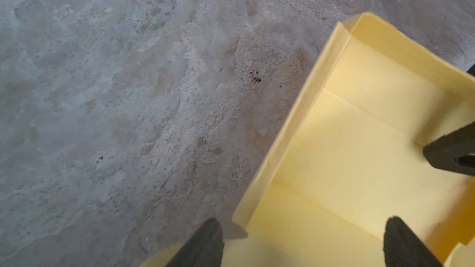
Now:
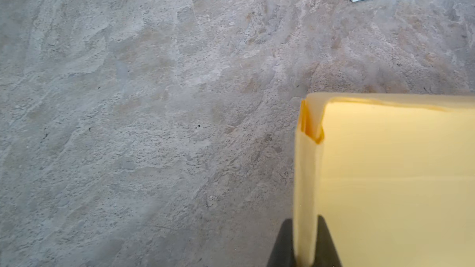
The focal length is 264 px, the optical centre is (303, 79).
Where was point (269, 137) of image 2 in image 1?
[202, 140]
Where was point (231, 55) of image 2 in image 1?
[120, 53]
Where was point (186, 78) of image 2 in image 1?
[60, 101]
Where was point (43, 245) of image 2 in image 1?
out of view
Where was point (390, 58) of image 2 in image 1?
[314, 13]
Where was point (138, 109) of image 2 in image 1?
out of view
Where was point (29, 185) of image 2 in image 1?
out of view
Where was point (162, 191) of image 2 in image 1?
[73, 260]
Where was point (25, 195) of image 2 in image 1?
out of view
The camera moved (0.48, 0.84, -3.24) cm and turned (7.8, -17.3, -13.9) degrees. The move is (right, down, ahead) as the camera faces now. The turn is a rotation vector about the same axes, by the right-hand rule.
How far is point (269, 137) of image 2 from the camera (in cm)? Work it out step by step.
In image 1: (202, 140)
Lens distortion: small
With the camera's turn undone = (202, 140) rotated by (-7.8, 17.3, 13.9) degrees = (268, 157)
Parallax in y = 157 - 137 = 20 px
Pixels from centre = 157 - 79 = 78 px
Depth = (focal length × move down - pixels from centre × move ahead) / parallax = (264 × 0.84 - 78 × (-3.24)) / 20 = (221.76 - (-252.72)) / 20 = 474.48 / 20 = 23.7 cm
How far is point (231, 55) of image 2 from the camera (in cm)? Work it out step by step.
In image 1: (120, 53)
Lens distortion: small
With the camera's turn undone = (120, 53) rotated by (-7.8, 17.3, 13.9) degrees = (226, 62)
Parallax in y = 62 - 55 = 7 px, too small to triangulate
Depth by eye ≈ 26.9 cm
